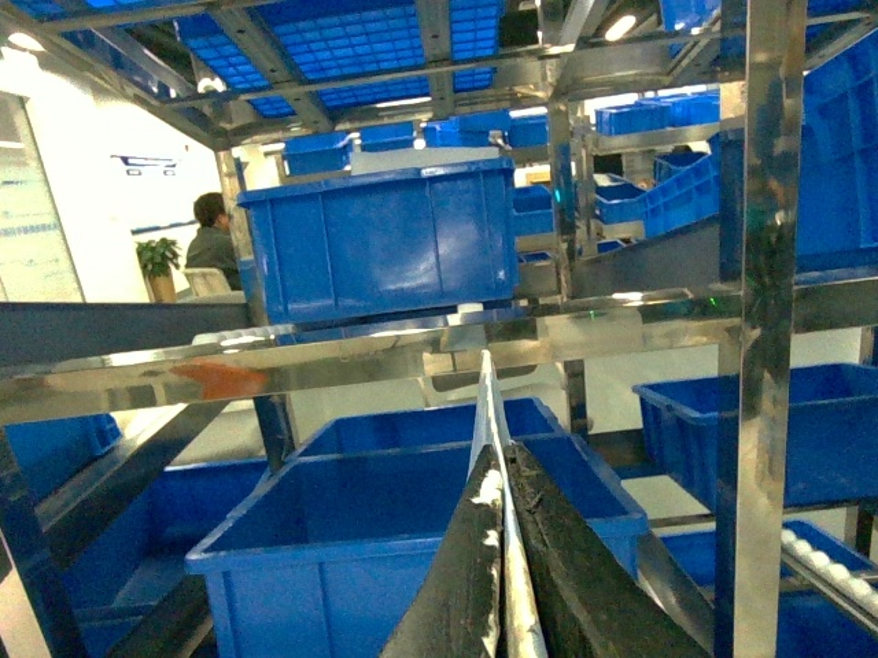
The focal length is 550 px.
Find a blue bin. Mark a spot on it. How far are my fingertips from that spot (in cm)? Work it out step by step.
Where the fingertips would meet: pixel (501, 467), depth ≈ 10.0 cm
Blue bin: pixel (398, 240), depth ≈ 68.7 cm
Forward = object depth - fingertip depth = 68.7 - 10.0 = 58.7 cm
Right of the fingertips ≈ -7.7 cm
Down from the fingertips ≈ -14.9 cm
Distance = sqrt(forward^2 + right^2 + down^2) = sqrt(58.7^2 + (-7.7)^2 + (-14.9)^2) = 61.0 cm
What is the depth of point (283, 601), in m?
0.559
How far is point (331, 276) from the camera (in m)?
0.697
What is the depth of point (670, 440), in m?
1.034
